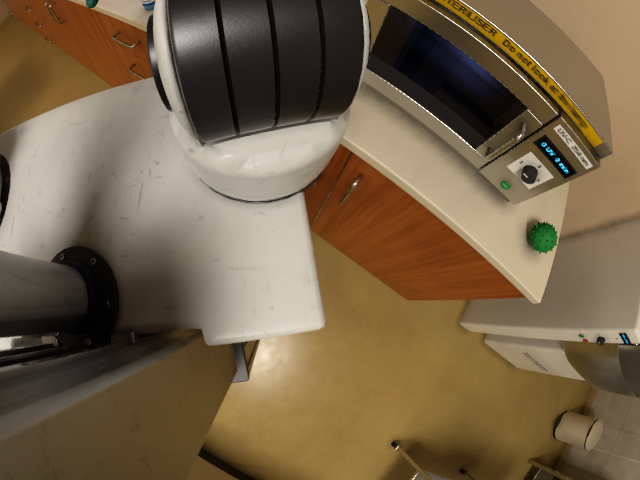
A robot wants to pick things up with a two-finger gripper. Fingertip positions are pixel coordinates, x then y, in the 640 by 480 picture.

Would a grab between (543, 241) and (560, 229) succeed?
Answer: No

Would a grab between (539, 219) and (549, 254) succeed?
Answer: Yes

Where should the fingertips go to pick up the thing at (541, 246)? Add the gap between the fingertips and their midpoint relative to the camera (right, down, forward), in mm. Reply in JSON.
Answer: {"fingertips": [[539, 219], [547, 256]], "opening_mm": 88, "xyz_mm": [512, -4, 531]}

